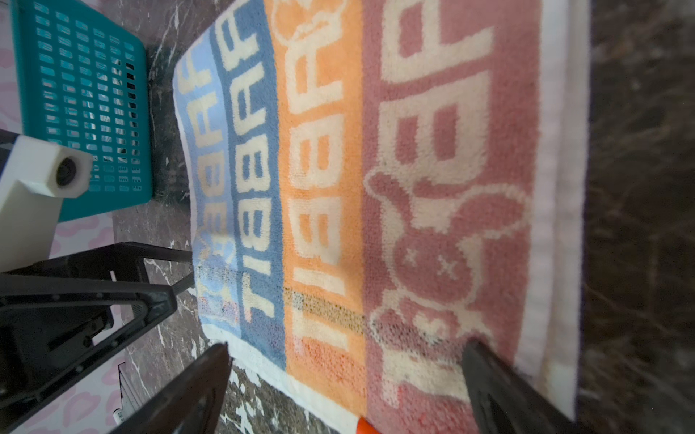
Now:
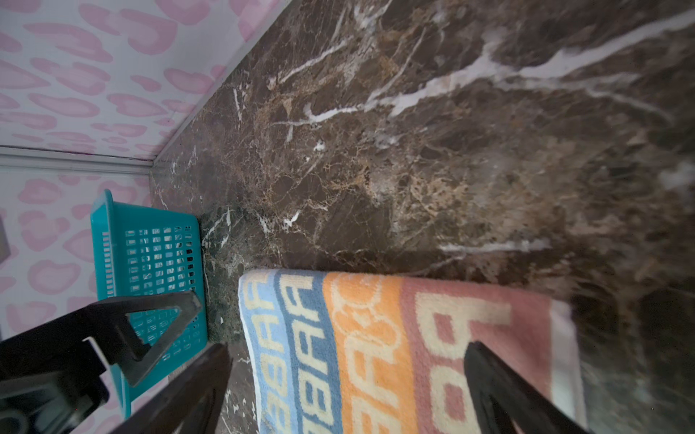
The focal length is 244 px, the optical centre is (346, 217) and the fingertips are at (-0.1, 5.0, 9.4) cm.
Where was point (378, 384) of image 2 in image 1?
[321, 85]
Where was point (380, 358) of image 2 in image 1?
[325, 44]
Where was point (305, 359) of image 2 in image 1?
[243, 125]
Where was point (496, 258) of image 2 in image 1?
out of view
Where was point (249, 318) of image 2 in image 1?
[185, 109]
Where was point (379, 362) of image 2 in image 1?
[324, 52]
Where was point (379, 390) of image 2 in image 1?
[322, 91]
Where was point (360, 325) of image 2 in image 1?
[303, 8]
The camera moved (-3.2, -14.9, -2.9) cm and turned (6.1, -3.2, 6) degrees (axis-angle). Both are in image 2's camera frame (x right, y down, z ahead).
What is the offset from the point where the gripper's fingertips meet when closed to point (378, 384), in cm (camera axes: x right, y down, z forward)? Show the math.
Match in image 1: (321, 85)
Lens distortion: small
With the camera's turn undone = (321, 85) rotated by (-6.1, 3.2, -6) degrees = (324, 120)
Shift in y = 120 - 384 = -264 px
Pixels from centre = 120 - 217 = -97 px
Depth = (focal length × move down - pixels from centre × move ahead) / shift = (244 × (-14.9) - (-97) × (-2.9)) / (-264) = (-3635.6 - 281.3) / (-264) = -3916.9 / (-264) = 14.8 cm
Right of the camera ≈ 1.9 cm
Down from the camera ≈ 9.5 cm
From the fingertips = (right, down, depth) - fingertips = (1.9, 9.5, 14.8) - (-0.1, 5.0, 9.4) = (2.0, 4.5, 5.4) cm
Would closing now pinch that exact spot? no
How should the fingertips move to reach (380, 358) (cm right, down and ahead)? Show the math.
Match in image 1: (325, 44)
Lens distortion: small
With the camera's turn undone = (325, 44) rotated by (-6.1, 3.2, -6) degrees = (324, 83)
Shift in y = 83 - 358 = -275 px
Pixels from centre = 83 - 217 = -134 px
Depth = (focal length × move down - pixels from centre × move ahead) / shift = (244 × (-14.9) - (-134) × (-2.9)) / (-275) = (-3635.6 - 388.6) / (-275) = -4024.2 / (-275) = 14.6 cm
Right of the camera ≈ 2.1 cm
Down from the camera ≈ 7.8 cm
From the fingertips = (right, down, depth) - fingertips = (2.1, 7.8, 14.6) - (-0.1, 5.0, 9.4) = (2.2, 2.8, 5.2) cm
Would closing now pinch that exact spot? no
